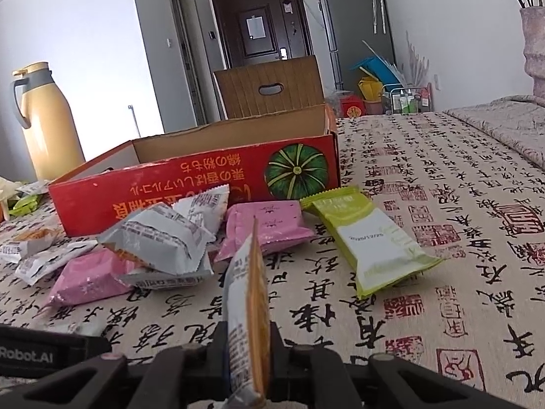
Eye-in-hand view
Which edge should a side-to-side scan start from, left or right, if the white snack packet at (50,260) is meant to come after the pink packet at (282,228)? Answer: right
Is it wrong to say the pink packet at (282,228) isn't to the left of the white printed packet at (155,237)? Answer: no
Which half, bottom or top, does the white printed packet at (155,237) occupy after the frame is given a three-quarter turn anticlockwise? Answer: top
